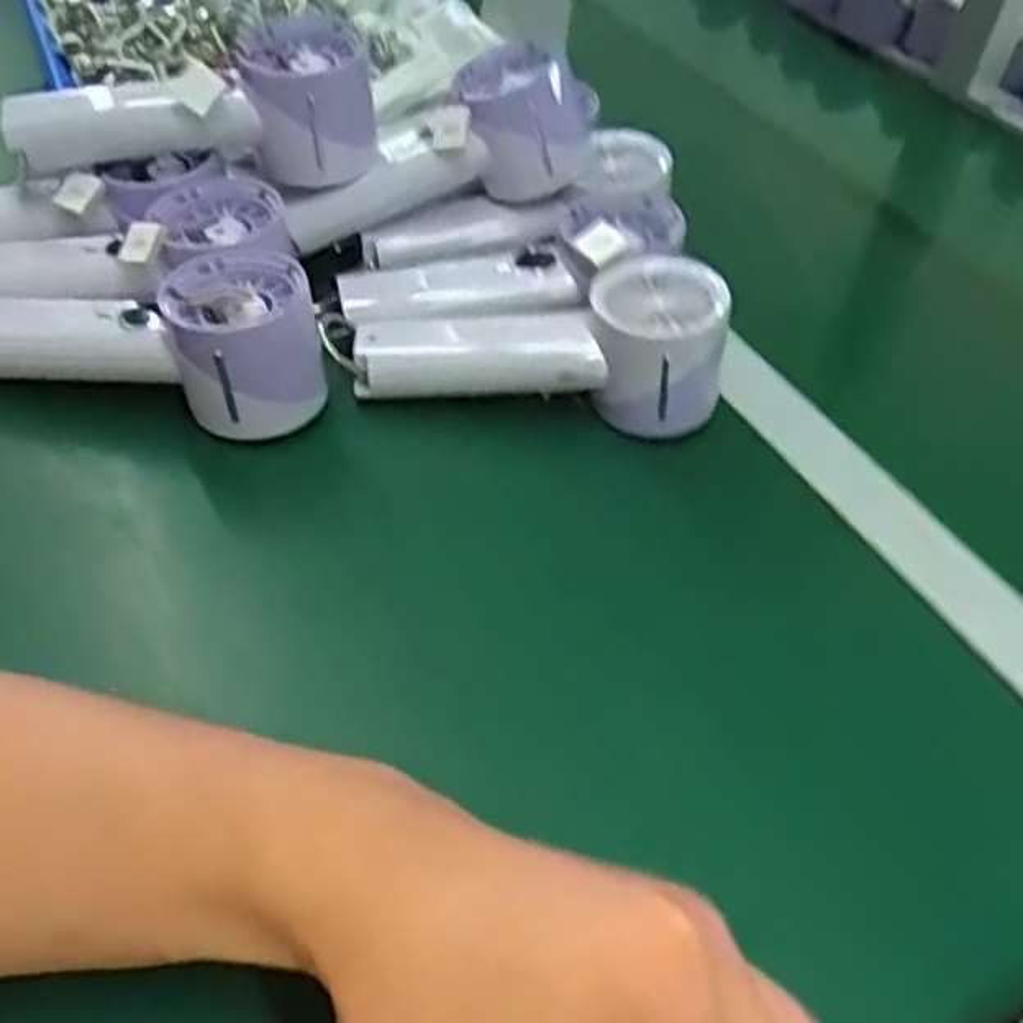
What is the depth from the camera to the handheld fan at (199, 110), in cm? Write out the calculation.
Opposite edges: (11, 153), (369, 63)
Actual size parallel to the image plane ≈ 17.7 cm
Size in the image = √((369 − 11)² + (153 − 63)²) = 369 px
Focal length ≈ 1030 px
Depth = focal length × actual size / size in the image = 1030 × 17.7 / 369 = 49.4 cm
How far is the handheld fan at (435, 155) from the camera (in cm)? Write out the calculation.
Opposite edges: (290, 201), (592, 128)
Actual size parallel to the image plane ≈ 16.3 cm
Size in the image = √((592 − 290)² + (201 − 128)²) = 311 px
Depth = focal length × actual size / size in the image = 1030 × 16.3 / 311 = 54.0 cm
